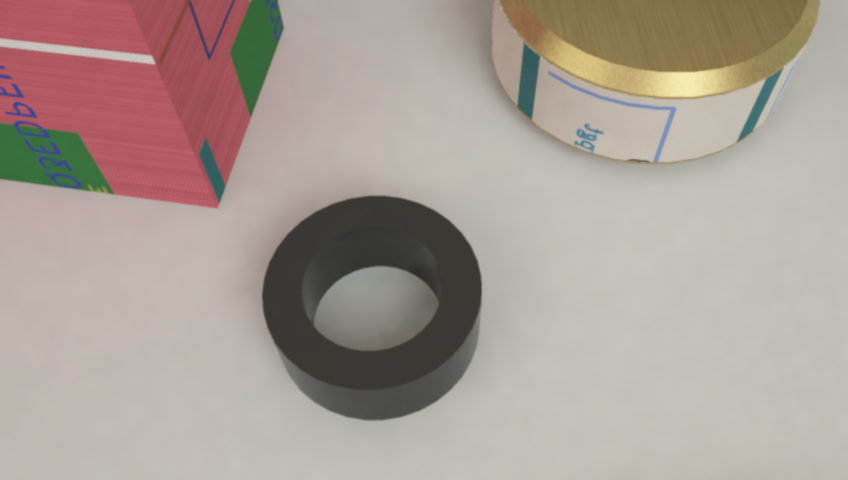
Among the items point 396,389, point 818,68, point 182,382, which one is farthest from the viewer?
point 818,68

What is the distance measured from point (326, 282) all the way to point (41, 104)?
7.9 centimetres

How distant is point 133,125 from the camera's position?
19.6 centimetres

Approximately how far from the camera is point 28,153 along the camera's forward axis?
8.45 inches

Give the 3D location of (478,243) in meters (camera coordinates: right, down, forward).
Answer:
(0.014, 0.001, 0.215)

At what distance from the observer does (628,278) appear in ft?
0.68

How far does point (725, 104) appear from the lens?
20.4 cm

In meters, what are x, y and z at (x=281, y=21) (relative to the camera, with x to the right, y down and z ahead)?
(-0.044, -0.067, 0.254)

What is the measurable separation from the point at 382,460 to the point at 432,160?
0.09 meters

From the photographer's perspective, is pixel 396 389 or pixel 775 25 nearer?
pixel 396 389

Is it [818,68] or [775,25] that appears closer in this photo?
[775,25]

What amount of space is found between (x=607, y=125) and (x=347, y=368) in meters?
0.09

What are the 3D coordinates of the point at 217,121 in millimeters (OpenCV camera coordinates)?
(-53, -31, 213)

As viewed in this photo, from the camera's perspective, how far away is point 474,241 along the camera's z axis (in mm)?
215

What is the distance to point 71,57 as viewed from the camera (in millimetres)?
178

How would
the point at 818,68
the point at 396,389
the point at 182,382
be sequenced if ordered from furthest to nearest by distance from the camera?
the point at 818,68 > the point at 182,382 > the point at 396,389

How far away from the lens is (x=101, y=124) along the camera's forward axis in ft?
0.65

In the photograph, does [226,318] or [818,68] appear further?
[818,68]

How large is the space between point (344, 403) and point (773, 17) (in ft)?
0.46

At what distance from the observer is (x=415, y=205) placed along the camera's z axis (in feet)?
0.65

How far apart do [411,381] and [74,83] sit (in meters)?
0.10

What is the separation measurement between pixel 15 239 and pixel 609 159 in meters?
0.16

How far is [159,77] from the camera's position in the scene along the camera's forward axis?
7.03 inches
